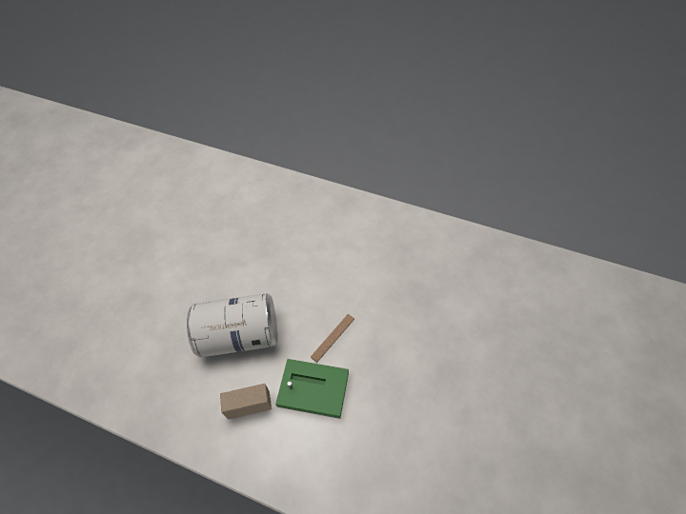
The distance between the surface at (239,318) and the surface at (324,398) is 153 millimeters.
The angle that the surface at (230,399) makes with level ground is 0°.
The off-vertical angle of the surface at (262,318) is 69°.
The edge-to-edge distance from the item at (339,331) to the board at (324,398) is 5 millimeters.
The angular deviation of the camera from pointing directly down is 33°.
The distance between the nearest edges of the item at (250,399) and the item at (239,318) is 51 millimeters.
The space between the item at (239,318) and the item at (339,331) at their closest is 50 millimeters.
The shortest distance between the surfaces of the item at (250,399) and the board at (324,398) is 7 millimeters.
